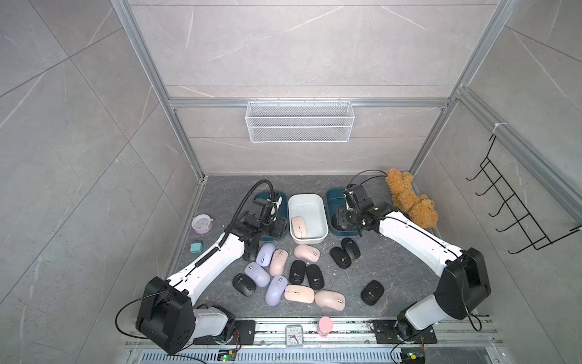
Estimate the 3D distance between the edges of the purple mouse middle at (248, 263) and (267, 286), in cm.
11.4
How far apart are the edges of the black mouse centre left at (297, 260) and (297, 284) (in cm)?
9.3
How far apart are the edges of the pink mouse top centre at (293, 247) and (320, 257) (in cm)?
12.1
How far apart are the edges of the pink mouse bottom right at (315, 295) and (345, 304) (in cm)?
11.0
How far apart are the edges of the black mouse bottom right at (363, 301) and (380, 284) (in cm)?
9.4
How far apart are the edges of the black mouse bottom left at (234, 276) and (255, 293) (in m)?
0.104
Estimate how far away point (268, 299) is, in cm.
81.3
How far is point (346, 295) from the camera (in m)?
0.826
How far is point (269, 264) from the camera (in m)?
0.888
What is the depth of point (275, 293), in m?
0.815
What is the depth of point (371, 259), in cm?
92.6
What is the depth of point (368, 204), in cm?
67.3
